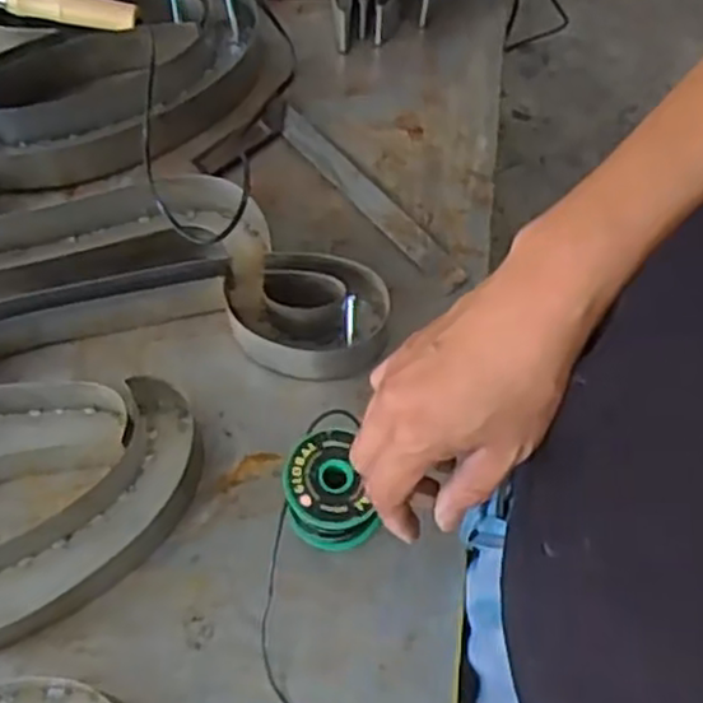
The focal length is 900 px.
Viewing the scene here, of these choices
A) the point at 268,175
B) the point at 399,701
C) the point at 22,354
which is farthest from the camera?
the point at 268,175

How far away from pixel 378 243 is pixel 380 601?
303 millimetres

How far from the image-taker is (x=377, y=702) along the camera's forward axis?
0.624 metres

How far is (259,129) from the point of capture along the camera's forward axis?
83.1 cm

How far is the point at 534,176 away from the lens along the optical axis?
1.758 metres

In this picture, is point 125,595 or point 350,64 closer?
point 125,595

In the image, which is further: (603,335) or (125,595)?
(125,595)

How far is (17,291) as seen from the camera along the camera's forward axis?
734mm

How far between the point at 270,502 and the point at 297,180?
30.0 centimetres

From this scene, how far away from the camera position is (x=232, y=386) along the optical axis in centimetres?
74.0

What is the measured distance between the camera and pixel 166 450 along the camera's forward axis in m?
0.701

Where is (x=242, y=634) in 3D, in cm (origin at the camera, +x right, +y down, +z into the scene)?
(-7.8, 20.2, 65.0)

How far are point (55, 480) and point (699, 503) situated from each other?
1.683 feet

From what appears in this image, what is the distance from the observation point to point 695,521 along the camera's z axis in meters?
0.326

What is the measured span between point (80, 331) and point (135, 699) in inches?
11.53

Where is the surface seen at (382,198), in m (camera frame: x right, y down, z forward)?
(0.028, -0.138, 0.811)

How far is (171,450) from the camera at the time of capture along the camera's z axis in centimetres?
69.8

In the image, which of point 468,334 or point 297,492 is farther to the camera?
point 297,492

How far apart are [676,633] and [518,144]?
1.540m

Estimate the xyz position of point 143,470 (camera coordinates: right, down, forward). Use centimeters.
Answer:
(-16.2, 9.2, 69.9)

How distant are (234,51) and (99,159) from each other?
0.183 meters

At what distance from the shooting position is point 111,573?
66.1 centimetres

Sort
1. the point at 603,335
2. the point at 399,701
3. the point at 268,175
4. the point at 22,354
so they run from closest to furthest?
1. the point at 603,335
2. the point at 399,701
3. the point at 22,354
4. the point at 268,175
